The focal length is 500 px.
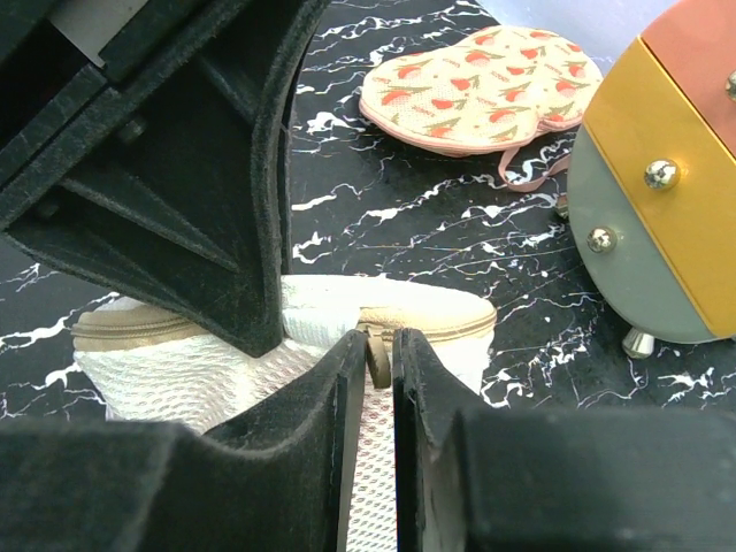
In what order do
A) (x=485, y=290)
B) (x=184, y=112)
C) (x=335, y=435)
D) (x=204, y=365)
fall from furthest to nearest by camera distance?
(x=485, y=290) → (x=204, y=365) → (x=184, y=112) → (x=335, y=435)

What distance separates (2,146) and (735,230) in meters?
0.356

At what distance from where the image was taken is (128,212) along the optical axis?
4.55 inches

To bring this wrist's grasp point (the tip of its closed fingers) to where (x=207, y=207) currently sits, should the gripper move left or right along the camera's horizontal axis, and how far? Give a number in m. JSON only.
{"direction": "left", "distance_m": 0.042}

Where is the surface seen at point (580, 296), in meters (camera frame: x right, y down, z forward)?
(0.192, 0.018, 0.437)

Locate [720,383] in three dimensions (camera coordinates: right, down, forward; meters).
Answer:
(0.309, 0.095, 0.411)

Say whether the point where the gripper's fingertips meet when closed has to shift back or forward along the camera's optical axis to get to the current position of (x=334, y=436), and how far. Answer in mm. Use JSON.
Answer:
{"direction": "back", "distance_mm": 70}

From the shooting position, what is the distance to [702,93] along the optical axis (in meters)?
0.311

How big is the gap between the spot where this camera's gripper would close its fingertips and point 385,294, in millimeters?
17

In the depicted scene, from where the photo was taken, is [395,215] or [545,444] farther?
[395,215]

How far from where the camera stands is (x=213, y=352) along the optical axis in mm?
163

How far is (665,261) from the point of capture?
0.345m

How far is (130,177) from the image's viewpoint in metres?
0.118

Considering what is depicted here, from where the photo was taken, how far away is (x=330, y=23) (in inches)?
23.78

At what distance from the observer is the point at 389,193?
1.516 ft

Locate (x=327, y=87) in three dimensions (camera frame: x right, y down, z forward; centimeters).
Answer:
(-4.2, -19.9, 53.3)

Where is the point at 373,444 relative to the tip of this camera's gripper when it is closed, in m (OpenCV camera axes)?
(-0.001, 0.038, 0.017)

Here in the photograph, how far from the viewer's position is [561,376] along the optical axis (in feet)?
1.264

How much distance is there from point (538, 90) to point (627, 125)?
0.158 metres

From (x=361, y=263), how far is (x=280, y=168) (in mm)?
287

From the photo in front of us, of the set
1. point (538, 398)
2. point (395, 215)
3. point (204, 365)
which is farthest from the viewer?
point (395, 215)

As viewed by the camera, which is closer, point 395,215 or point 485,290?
point 485,290

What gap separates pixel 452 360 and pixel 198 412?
8.7 cm

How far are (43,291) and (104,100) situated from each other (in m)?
0.309

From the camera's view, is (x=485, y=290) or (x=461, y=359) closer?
(x=461, y=359)

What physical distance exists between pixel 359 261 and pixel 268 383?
0.252 meters

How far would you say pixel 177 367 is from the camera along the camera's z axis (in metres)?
0.163
